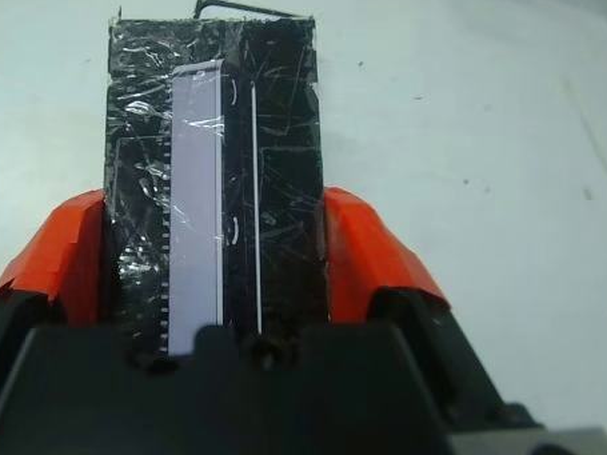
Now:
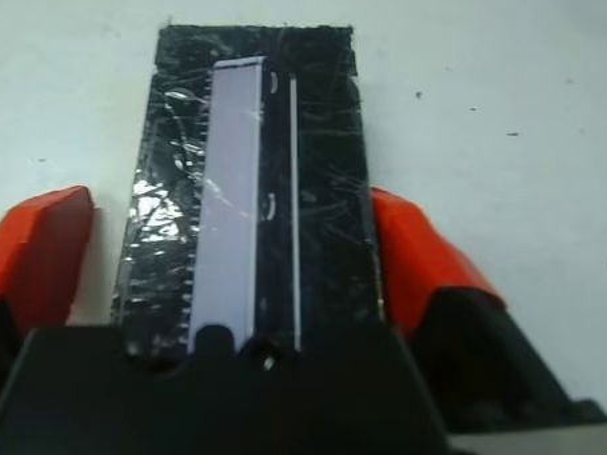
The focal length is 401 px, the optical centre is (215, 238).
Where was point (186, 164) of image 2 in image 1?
moved
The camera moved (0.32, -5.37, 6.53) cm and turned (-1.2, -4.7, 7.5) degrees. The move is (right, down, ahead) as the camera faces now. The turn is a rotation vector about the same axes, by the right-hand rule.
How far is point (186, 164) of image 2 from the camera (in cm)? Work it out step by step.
Match in image 1: it moved, so can't triangulate
Depth by eye ≈ 9.5 cm
